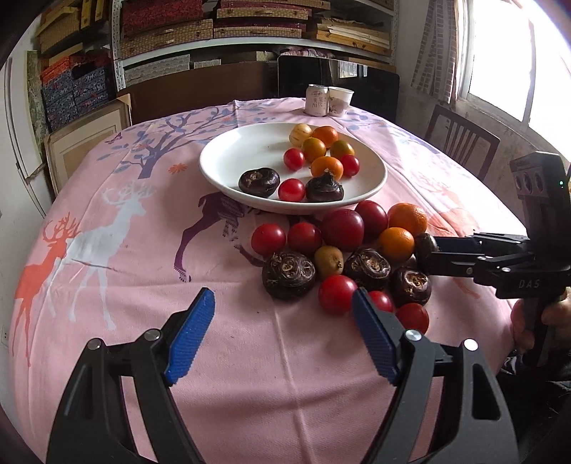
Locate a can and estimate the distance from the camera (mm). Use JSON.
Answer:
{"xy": [317, 100], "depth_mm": 513}

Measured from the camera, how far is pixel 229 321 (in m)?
0.153

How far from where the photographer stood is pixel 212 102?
1.044m

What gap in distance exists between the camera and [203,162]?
25.0cm

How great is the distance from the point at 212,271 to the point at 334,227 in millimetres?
112

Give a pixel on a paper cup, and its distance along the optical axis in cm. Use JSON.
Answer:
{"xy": [340, 102], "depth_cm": 51.8}

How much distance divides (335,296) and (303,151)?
0.733ft

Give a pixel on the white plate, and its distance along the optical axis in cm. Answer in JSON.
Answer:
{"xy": [228, 157], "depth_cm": 30.5}

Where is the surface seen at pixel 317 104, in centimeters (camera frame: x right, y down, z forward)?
(9.7, -35.7, 52.1)

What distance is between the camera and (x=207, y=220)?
0.231 m

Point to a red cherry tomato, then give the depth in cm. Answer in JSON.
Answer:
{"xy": [337, 293], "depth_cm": 14.7}

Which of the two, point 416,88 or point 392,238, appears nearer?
point 392,238

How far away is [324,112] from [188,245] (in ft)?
1.748

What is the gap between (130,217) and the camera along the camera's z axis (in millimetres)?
228

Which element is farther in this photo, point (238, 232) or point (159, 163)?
point (159, 163)

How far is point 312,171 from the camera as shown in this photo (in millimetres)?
268

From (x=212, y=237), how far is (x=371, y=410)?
0.204 metres

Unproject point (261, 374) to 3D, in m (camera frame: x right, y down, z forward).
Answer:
(-0.014, 0.093, 0.125)

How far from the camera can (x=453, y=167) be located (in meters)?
0.370

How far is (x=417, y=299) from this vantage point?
0.148 meters

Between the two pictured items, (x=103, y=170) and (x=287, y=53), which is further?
(x=287, y=53)

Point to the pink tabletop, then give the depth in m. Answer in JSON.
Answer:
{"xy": [143, 286], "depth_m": 0.166}
